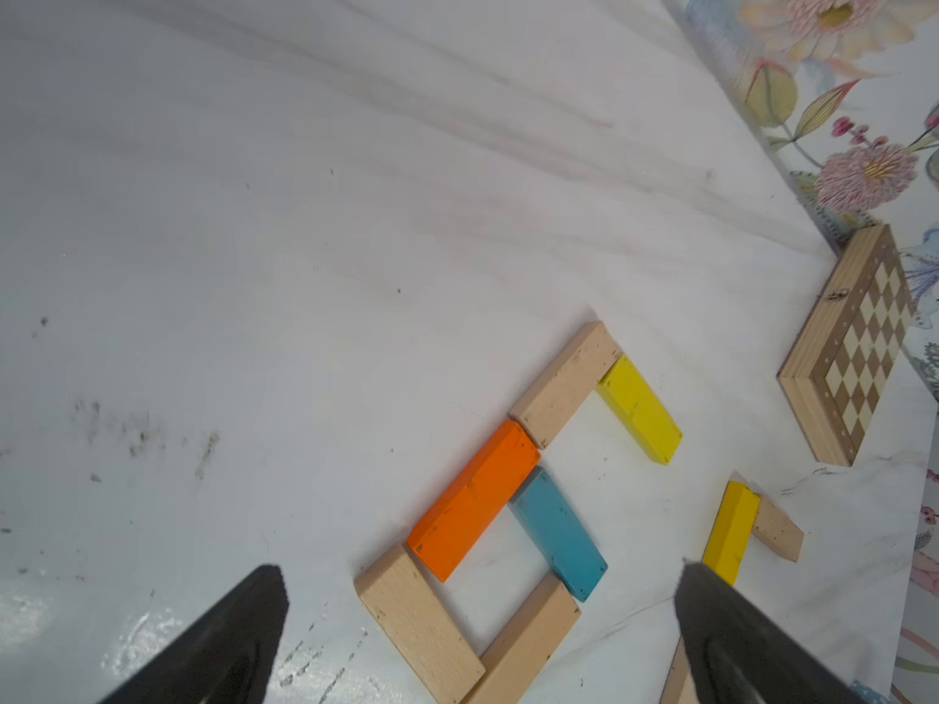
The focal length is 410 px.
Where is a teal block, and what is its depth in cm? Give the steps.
Location: (544, 512)
Edges: (539, 548), (579, 521)
Size in pixels = sqrt((579 - 539)^2 + (548 - 521)^2) = 48 px
Physical size ≈ 3.2 cm
Distance = focal length * physical size / size in pixels = 410 * 3.2 / 48 = 27.3 cm
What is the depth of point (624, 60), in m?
0.310
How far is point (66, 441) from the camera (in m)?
0.164
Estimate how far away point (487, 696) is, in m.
0.236
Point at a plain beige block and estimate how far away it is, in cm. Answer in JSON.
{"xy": [397, 596], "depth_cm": 21.0}
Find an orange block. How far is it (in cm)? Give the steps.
Location: (486, 484)
Edges: (453, 481), (496, 515)
Size in pixels = sqrt((496 - 453)^2 + (515 - 481)^2) = 55 px
Physical size ≈ 3.2 cm
Distance = focal length * physical size / size in pixels = 410 * 3.2 / 55 = 23.9 cm
